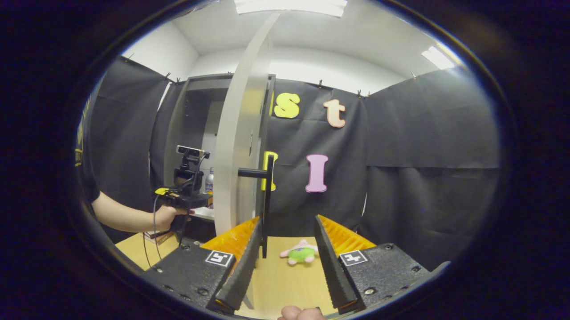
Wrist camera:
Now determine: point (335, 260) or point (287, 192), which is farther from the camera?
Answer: point (287, 192)
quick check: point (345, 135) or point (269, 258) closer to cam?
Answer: point (269, 258)
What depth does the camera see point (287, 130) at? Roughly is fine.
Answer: approx. 93 cm
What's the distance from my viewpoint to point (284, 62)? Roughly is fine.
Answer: approx. 98 cm
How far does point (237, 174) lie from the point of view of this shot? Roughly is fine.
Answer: approx. 12 cm
